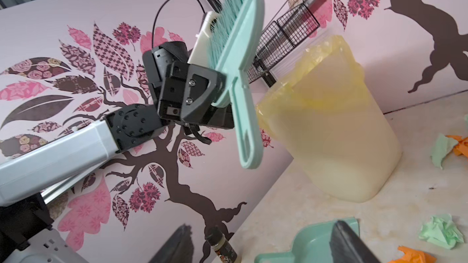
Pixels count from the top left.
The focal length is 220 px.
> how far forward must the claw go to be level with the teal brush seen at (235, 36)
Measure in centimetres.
About 16.4 centimetres
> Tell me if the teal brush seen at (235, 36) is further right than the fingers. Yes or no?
No
